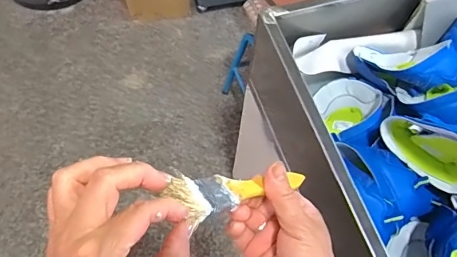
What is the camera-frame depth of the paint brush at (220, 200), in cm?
37.1
